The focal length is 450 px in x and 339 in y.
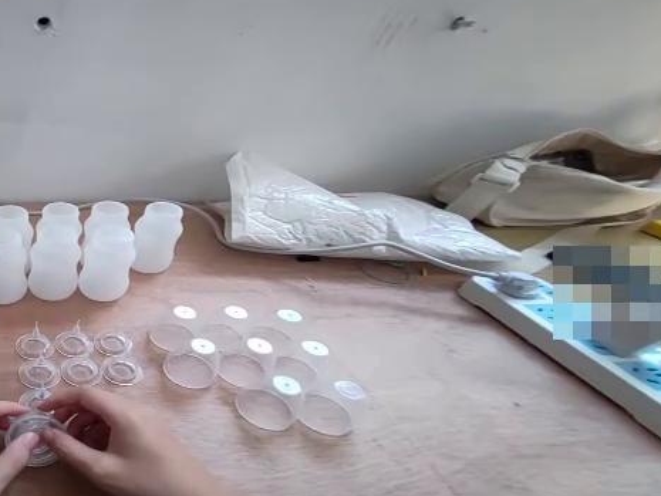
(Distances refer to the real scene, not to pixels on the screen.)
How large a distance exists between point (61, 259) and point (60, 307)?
73 mm

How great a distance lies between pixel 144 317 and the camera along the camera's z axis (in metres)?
0.445

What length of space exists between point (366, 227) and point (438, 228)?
10.7 cm

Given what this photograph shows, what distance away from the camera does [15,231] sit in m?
0.349

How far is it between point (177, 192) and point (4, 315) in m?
0.371

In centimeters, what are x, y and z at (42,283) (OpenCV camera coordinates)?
(-24.1, 4.9, 39.4)

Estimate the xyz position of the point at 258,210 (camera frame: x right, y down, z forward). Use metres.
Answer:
(-0.065, -0.056, 0.580)

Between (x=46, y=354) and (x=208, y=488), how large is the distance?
7.16 inches

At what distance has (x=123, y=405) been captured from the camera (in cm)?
28.4

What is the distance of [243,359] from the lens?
46.2 centimetres

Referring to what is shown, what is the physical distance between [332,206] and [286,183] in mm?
59

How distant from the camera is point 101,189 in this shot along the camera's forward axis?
1.969 ft

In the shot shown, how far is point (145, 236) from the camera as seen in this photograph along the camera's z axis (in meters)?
0.477

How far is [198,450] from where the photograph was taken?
1.149ft

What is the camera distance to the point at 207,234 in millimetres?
617

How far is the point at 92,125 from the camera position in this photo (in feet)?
1.722

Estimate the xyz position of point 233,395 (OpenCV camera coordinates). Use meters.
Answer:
(-0.064, 0.163, 0.411)
